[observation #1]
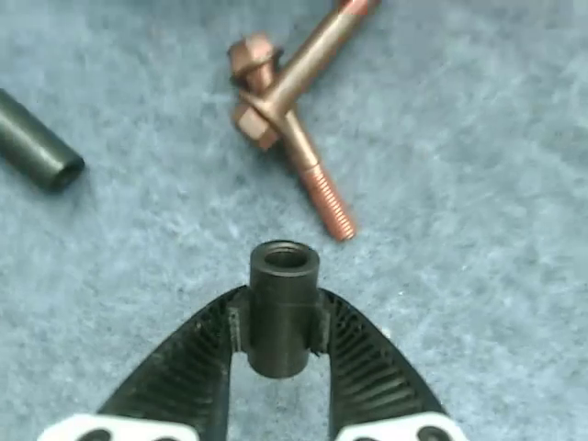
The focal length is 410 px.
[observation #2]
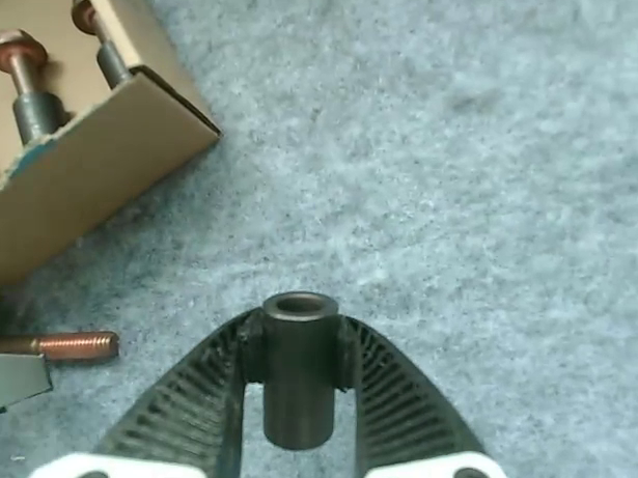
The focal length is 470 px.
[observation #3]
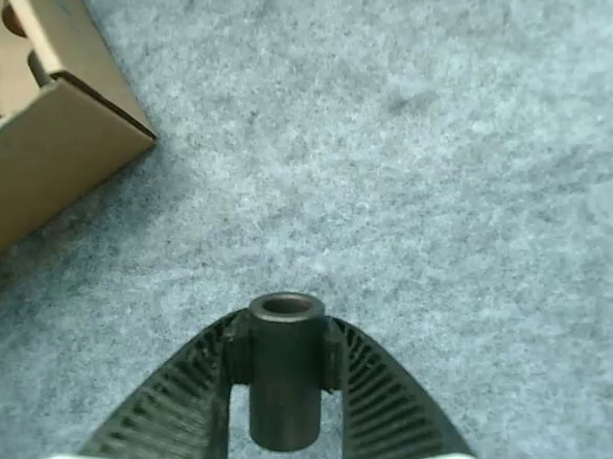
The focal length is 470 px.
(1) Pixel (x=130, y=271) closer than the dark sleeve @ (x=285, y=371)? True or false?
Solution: False.
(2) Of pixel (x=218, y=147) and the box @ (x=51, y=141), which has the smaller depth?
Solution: It's the box @ (x=51, y=141).
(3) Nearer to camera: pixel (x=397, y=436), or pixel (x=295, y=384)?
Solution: Pixel (x=397, y=436), I think.
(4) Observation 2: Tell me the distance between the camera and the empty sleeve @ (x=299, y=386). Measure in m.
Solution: Roughly 0.113 meters from the viewpoint.
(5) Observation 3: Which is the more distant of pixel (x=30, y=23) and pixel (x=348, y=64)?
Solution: Pixel (x=348, y=64) is the more distant one.
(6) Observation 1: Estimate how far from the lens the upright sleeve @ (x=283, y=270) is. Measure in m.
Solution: The upright sleeve @ (x=283, y=270) sits about 0.106 meters away.
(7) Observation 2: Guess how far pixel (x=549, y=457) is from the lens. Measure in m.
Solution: Pixel (x=549, y=457) sits about 0.133 meters away.
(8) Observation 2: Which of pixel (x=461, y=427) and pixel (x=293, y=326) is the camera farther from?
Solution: Farther: pixel (x=293, y=326)
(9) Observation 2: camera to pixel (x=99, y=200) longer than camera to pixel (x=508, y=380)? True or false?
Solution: True.
